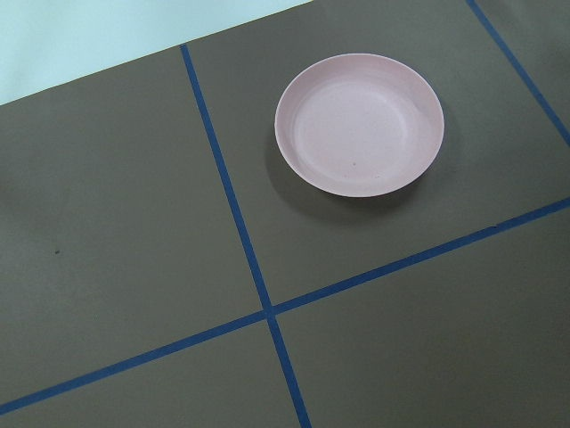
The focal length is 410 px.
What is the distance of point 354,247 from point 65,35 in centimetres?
55.2

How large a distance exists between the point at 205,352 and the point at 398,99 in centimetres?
38.5

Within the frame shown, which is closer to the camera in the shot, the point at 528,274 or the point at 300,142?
the point at 528,274

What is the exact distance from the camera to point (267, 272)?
18.59 inches

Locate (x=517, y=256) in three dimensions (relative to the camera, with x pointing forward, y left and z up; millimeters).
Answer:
(456, -257, -45)

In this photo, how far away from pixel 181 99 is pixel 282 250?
0.842ft

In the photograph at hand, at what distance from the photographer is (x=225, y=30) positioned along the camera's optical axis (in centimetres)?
59.8

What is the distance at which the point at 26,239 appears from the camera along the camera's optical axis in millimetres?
510

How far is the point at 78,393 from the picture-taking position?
44.2 cm

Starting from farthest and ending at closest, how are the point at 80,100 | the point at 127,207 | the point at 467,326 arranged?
1. the point at 80,100
2. the point at 127,207
3. the point at 467,326

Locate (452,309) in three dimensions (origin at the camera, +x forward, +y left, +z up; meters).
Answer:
(0.442, -0.179, -0.101)

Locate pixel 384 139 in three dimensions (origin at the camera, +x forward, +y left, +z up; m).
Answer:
(0.516, -0.124, 0.095)

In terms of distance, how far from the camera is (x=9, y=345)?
1.528 ft

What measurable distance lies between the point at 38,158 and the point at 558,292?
2.131 feet

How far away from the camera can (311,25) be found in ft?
1.94

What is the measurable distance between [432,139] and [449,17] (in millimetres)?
210

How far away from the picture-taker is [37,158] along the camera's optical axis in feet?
1.80

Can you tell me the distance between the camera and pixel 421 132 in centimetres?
50.9

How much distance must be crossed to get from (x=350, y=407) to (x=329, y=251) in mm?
164

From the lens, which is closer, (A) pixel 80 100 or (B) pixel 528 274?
(B) pixel 528 274

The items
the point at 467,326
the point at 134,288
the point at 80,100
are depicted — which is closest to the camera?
the point at 467,326

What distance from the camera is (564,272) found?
0.45 metres

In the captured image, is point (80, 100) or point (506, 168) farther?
point (80, 100)
